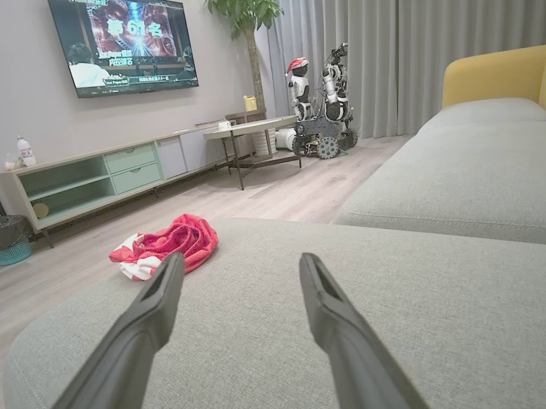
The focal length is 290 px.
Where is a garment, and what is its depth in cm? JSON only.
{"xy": [188, 236], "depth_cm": 47.3}
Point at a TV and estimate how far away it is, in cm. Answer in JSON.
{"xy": [125, 37], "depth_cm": 226.8}
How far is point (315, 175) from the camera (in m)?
2.328
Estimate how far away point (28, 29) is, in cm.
183.7
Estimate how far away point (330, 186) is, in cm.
201.9
